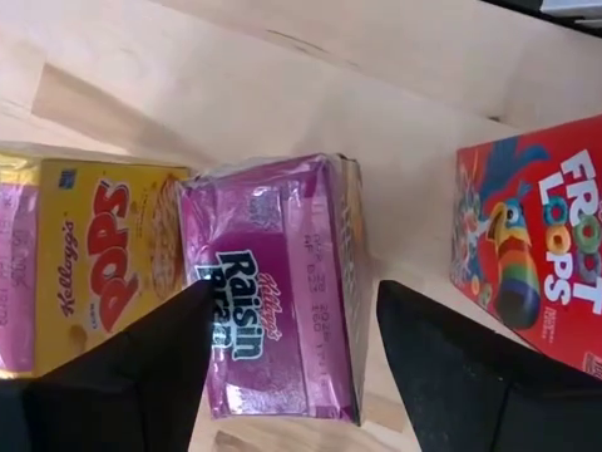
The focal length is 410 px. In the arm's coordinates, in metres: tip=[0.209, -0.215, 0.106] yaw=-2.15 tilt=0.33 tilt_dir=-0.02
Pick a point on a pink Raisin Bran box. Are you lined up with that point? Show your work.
Pink Raisin Bran box: at (271, 214)
Spot straight below the gripper: (302, 300)
Gap right in the image ≈ -0.008 m
Gap up in the image ≈ 0.023 m
Image right, in the arm's axes = (cos(yaw), sin(yaw)) = (cos(-2.15), sin(-2.15)) = (-0.547, -0.837)
Image up, in the arm's axes = (-sin(yaw), cos(yaw)) = (0.837, -0.547)
Move = gap right * image right + gap up * image up = -0.008 * (-0.547, -0.837) + 0.023 * (0.837, -0.547) = (0.024, -0.006) m
Goal = tip + move = (0.209, -0.215) + (0.024, -0.006) = (0.233, -0.221) m
Distance to move = sqrt(0.024^2 + (-0.006)^2) = 0.025 m
Lined up (within 0.02 m)? 0.025 >= 0.02, so no
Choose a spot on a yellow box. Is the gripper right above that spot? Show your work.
Yellow box: at (52, 242)
Spot straight below the gripper: (302, 300)
Gap right in the image ≈ -0.078 m
Gap up in the image ≈ 0.013 m
Image right, in the arm's axes = (cos(yaw), sin(yaw)) = (cos(-2.15), sin(-2.15)) = (-0.547, -0.837)
Image up, in the arm's axes = (-sin(yaw), cos(yaw)) = (0.837, -0.547)
Move = gap right * image right + gap up * image up = -0.078 * (-0.547, -0.837) + 0.013 * (0.837, -0.547) = (0.054, 0.058) m
Goal = tip + move = (0.209, -0.215) + (0.054, 0.058) = (0.263, -0.157) m
Distance to move = sqrt(0.054^2 + 0.058^2) = 0.079 m
Lined up (within 0.02 m)? 0.079 >= 0.02, so no
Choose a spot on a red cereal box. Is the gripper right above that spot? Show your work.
Red cereal box: at (558, 237)
Spot straight below the gripper: (302, 300)
Gap right in the image ≈ 0.075 m
Gap up in the image ≈ 0.015 m
Image right, in the arm's axes = (cos(yaw), sin(yaw)) = (cos(-2.15), sin(-2.15)) = (-0.547, -0.837)
Image up, in the arm's axes = (-sin(yaw), cos(yaw)) = (0.837, -0.547)
Move = gap right * image right + gap up * image up = 0.075 * (-0.547, -0.837) + 0.015 * (0.837, -0.547) = (-0.028, -0.071) m
Goal = tip + move = (0.209, -0.215) + (-0.028, -0.071) = (0.181, -0.286) m
Distance to move = sqrt((-0.028)^2 + (-0.071)^2) = 0.076 m
Lined up (within 0.02 m)? 0.076 >= 0.02, so no
